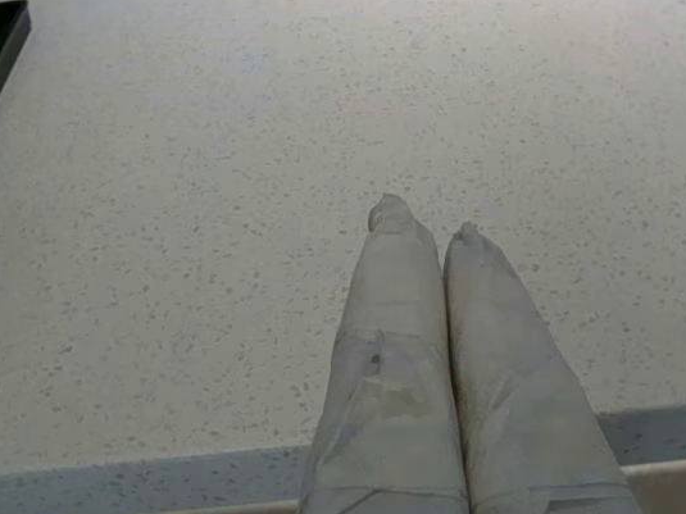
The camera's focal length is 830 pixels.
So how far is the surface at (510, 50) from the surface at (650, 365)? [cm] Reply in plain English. A string stretched from the surface at (510, 50) to the surface at (650, 365) would measure 25.2 cm.
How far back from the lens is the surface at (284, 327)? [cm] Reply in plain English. The surface at (284, 327) lies at roughly 35.0 cm from the camera.
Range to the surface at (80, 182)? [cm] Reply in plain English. Relative to the camera, the surface at (80, 182) sits at a depth of 44.9 cm.
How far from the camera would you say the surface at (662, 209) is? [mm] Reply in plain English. Along the camera's viewing axis, the surface at (662, 209) is 371 mm out.
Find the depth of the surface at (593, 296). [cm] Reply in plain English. The surface at (593, 296) sits 33.6 cm from the camera.
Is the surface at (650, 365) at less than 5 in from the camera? no
